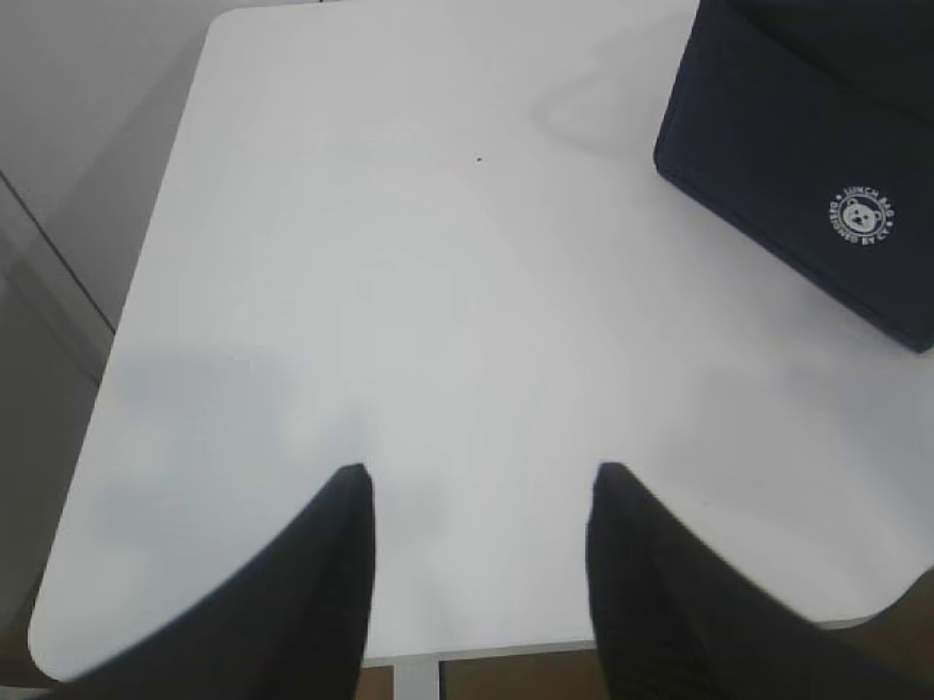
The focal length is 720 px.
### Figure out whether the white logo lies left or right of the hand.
I'm going with right.

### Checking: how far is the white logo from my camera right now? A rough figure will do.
About 354 mm.

